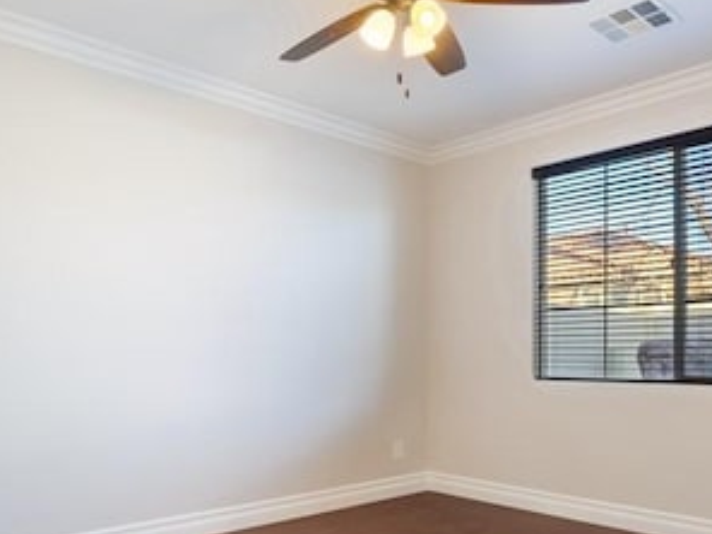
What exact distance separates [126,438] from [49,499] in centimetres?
48

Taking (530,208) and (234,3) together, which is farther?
(530,208)

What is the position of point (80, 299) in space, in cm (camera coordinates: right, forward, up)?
(-142, 324, -18)

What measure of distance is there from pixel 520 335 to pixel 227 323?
79.9 inches

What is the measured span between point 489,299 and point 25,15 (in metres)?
3.28

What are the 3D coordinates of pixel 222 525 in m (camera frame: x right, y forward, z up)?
(-0.80, 3.61, -1.54)

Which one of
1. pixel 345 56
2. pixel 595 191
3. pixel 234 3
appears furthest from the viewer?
pixel 595 191

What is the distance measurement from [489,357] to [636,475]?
124 centimetres

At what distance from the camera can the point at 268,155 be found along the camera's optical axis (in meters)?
4.19

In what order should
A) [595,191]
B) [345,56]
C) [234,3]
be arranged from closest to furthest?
[234,3] < [345,56] < [595,191]

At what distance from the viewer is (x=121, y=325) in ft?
11.1

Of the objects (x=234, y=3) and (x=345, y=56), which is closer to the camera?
(x=234, y=3)

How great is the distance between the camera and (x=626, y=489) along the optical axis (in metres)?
3.84

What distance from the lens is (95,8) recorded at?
307 cm

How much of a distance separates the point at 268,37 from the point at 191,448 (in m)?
2.24

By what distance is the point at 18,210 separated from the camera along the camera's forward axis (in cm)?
308

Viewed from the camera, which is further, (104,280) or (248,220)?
(248,220)

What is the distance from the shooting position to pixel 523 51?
3.56 meters

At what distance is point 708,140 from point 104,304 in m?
3.45

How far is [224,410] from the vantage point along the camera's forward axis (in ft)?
12.3

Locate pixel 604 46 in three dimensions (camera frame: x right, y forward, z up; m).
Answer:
(1.25, 3.54, 1.09)

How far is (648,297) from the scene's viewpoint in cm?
402

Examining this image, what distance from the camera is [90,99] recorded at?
11.2 ft
